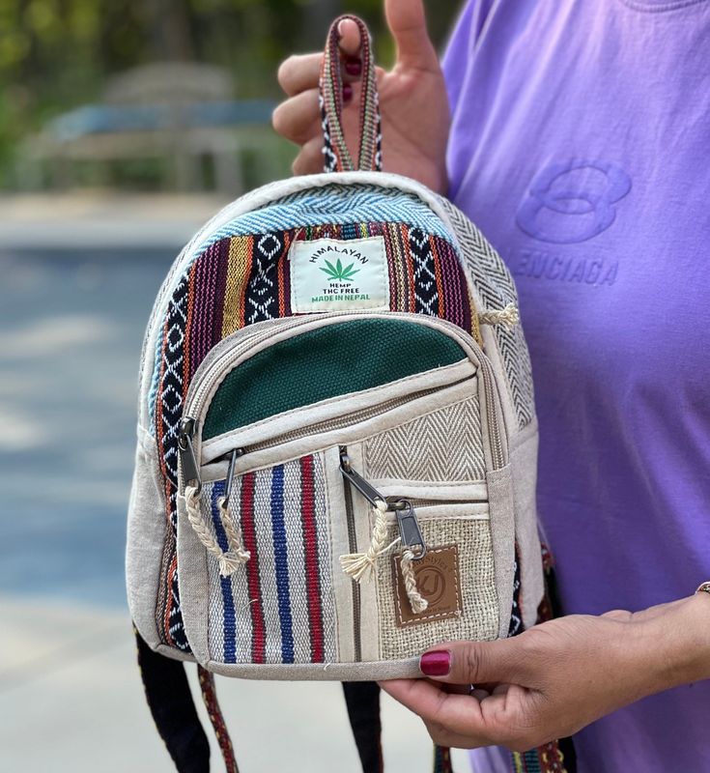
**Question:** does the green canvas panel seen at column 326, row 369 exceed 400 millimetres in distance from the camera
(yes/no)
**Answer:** Yes

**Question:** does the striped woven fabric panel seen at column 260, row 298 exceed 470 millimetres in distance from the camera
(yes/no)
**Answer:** Yes

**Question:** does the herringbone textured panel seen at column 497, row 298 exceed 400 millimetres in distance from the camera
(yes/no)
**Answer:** Yes

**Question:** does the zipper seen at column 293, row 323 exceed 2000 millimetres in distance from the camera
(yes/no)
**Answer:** No

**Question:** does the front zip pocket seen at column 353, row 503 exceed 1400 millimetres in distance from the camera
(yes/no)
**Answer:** No

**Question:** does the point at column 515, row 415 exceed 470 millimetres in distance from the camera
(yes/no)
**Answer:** Yes

